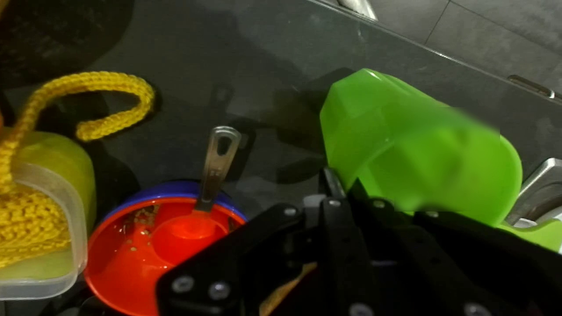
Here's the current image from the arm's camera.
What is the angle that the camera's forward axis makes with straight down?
33°
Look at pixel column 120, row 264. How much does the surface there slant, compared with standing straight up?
22°
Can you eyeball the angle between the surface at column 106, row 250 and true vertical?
20°
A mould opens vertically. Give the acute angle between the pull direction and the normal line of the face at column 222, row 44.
0°
